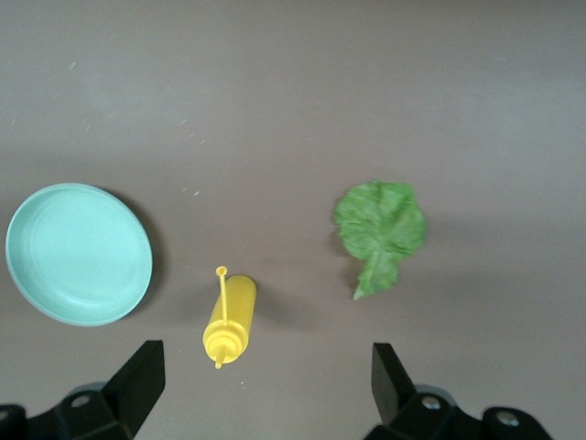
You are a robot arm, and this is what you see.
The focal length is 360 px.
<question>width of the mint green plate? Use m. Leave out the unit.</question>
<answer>0.200</answer>
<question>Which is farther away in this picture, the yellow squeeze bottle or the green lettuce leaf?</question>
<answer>green lettuce leaf</answer>
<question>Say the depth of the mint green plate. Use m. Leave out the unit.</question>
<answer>0.498</answer>
